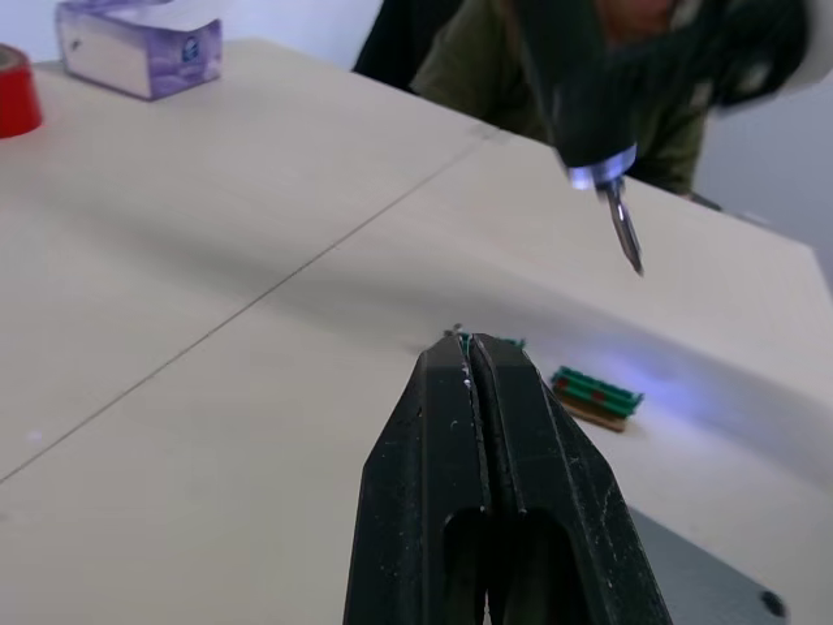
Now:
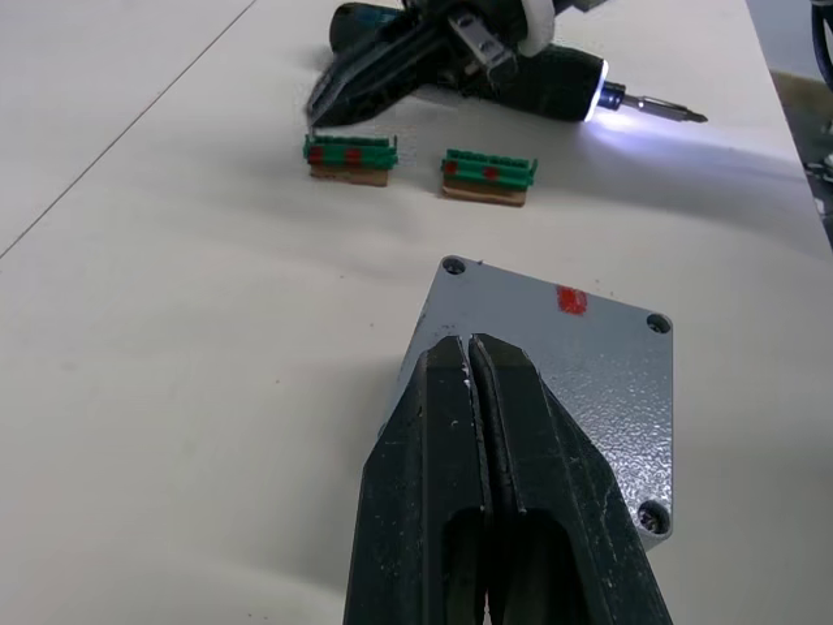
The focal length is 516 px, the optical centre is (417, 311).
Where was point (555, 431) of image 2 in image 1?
on the gripper
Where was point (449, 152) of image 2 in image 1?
[562, 369]
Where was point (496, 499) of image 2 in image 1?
on the gripper
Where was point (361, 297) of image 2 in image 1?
hidden
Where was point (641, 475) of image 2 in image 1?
out of view
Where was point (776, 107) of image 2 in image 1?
out of view
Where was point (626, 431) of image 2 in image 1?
out of view
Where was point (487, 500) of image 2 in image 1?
on the gripper
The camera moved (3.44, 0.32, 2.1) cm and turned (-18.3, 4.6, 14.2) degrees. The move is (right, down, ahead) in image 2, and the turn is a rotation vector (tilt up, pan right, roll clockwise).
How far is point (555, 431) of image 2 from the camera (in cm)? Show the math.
Same point in image 1: it moves with the camera, so can't triangulate
Depth by eye ≈ 6.5 cm
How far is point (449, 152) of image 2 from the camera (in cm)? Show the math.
Same point in image 1: (562, 369)
Lens distortion: small
Without the rotation = (562, 369) rotated by (18.3, -4.6, -14.2) degrees = (511, 172)
Parallax in x = 511 − 449 = 62 px
Pixels from centre = 511 − 417 = 94 px
Depth = (focal length × move right − pixels from centre × move ahead) ÷ parallax = (516 × 3.44 − 94 × 2.1) ÷ 62 = (1775.04 − 197.4) ÷ 62 = 1577.64 ÷ 62 = 25.4 cm
